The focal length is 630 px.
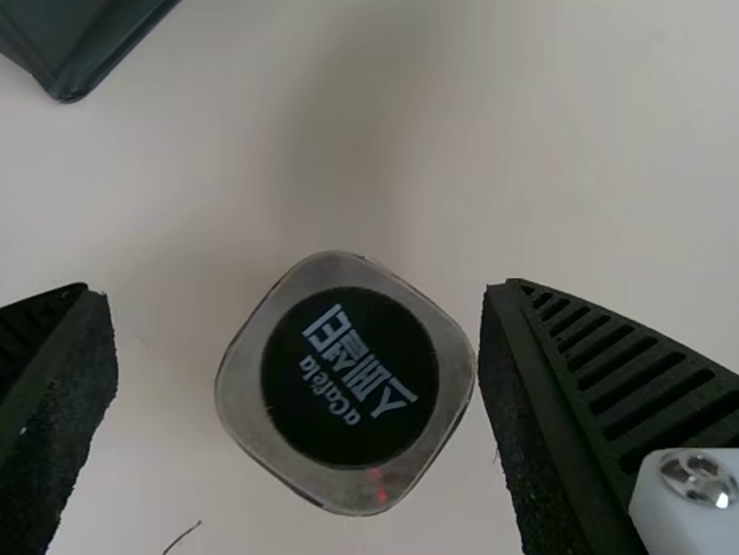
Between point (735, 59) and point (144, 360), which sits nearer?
point (144, 360)

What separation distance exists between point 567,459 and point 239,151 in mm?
251

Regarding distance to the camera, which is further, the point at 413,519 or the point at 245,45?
the point at 245,45

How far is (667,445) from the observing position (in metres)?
0.081

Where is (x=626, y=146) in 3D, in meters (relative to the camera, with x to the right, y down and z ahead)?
(0.127, -0.065, 0.312)

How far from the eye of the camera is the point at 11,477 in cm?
7.9

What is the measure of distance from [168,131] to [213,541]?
0.627 ft

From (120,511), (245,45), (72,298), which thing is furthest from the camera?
(245,45)

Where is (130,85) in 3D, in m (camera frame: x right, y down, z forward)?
(-0.120, -0.096, 0.301)

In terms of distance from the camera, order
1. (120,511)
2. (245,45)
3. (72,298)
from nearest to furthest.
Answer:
(72,298) < (120,511) < (245,45)

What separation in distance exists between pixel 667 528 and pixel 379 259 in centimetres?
23.5

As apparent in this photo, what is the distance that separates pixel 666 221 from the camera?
0.308m

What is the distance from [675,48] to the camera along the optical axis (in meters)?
0.321

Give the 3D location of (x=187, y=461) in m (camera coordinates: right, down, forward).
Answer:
(-0.081, 0.082, 0.280)

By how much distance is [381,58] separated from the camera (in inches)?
12.26

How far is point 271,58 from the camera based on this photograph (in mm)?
308

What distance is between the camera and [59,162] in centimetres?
29.4

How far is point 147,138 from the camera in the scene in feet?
0.979

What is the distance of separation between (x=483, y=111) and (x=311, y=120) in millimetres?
86

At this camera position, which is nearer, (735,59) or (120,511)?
(120,511)

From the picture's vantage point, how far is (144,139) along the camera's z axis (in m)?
0.298

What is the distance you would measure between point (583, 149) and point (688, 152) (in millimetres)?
53

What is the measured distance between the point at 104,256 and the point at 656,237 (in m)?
0.265
